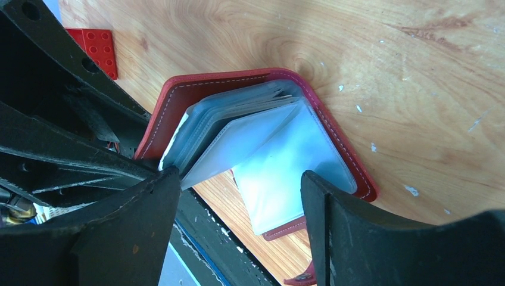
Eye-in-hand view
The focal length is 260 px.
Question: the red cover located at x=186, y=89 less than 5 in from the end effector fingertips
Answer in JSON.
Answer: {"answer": true}

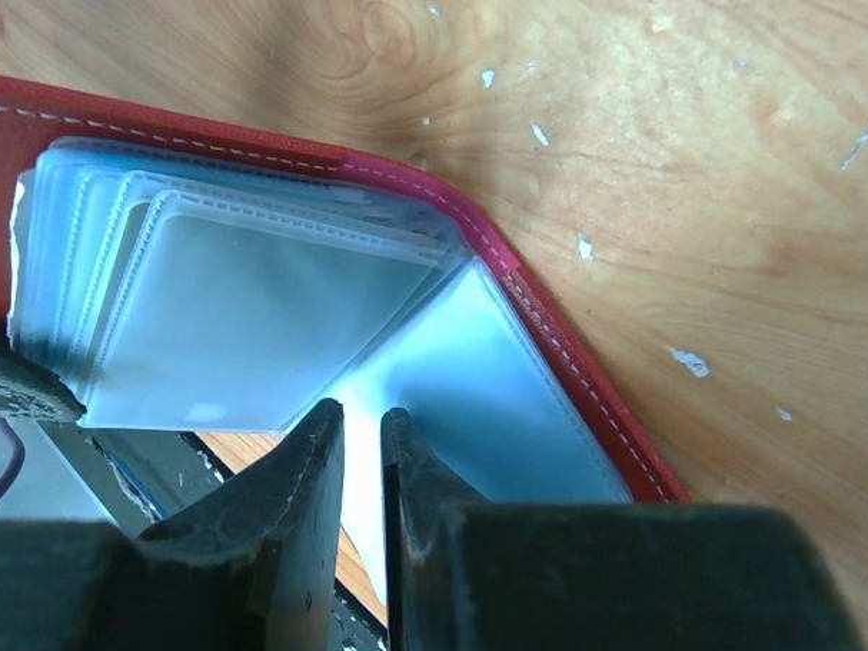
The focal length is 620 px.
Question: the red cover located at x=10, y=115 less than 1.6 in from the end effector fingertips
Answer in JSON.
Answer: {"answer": false}

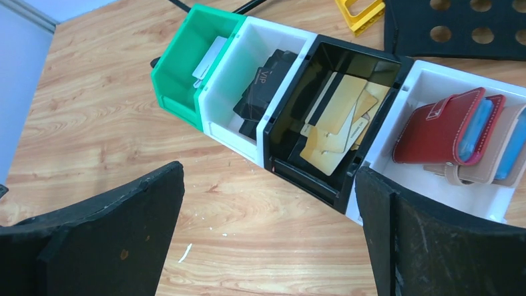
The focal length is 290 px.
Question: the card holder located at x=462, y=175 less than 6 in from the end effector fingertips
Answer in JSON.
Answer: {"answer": false}

